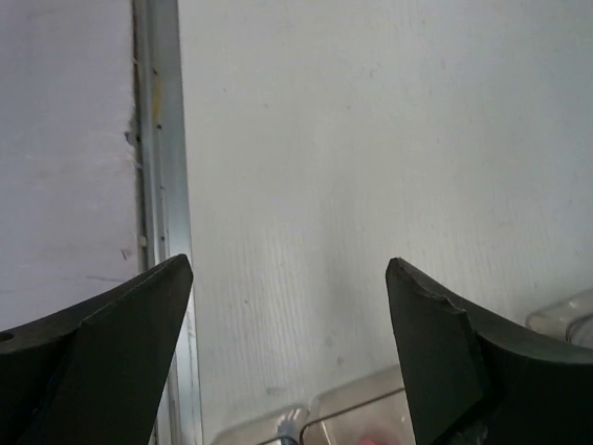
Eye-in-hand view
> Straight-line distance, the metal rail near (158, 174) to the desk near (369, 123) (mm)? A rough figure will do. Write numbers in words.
one hundred seventy-five millimetres
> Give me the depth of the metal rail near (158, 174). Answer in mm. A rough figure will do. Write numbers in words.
three hundred forty millimetres
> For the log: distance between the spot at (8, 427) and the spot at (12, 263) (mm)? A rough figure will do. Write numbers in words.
three hundred forty-one millimetres
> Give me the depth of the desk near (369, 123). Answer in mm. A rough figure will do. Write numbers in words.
three hundred thirteen millimetres
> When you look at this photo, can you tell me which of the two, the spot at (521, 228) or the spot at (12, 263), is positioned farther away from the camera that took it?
the spot at (12, 263)
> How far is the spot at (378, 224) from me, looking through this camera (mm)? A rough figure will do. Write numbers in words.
three hundred two millimetres
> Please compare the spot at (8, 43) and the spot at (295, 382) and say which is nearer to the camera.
the spot at (295, 382)
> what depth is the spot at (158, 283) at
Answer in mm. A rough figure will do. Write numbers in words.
one hundred eighteen millimetres
